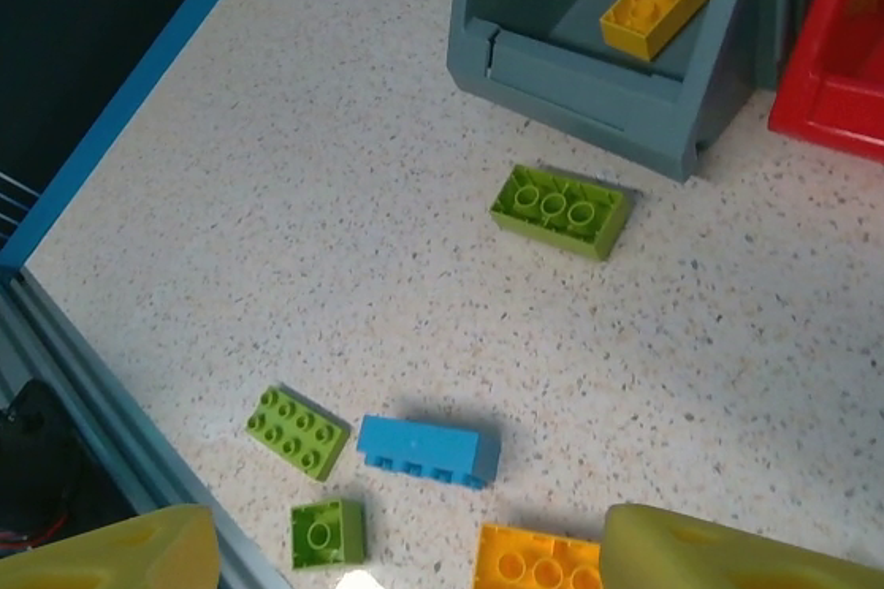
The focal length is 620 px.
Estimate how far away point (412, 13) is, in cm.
46.3
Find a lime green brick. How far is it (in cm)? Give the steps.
Location: (558, 211)
Opposite edges: (501, 189), (623, 228)
Span in the image = sqrt((623 - 501)^2 + (228 - 189)^2) = 128 px
True span ≈ 6.9 cm
Distance = focal length * true span / span in the image = 620 * 6.9 / 128 = 33.4 cm
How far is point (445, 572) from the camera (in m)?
0.298
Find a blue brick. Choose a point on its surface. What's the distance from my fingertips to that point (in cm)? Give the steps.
Where the fingertips would meet: pixel (407, 535), depth ≈ 9.3 cm
Blue brick: pixel (431, 448), depth ≈ 29.1 cm
Ahead = object depth - fingertip depth = 29.1 - 9.3 = 19.8 cm
Right of the fingertips ≈ 1.4 cm
Down from the fingertips ≈ 3.3 cm
Total distance = sqrt(ahead^2 + right^2 + down^2) = sqrt(19.8^2 + 1.4^2 + 3.3^2) = 20.1 cm
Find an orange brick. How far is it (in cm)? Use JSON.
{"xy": [537, 573], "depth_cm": 26.1}
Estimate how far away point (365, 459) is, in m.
0.340
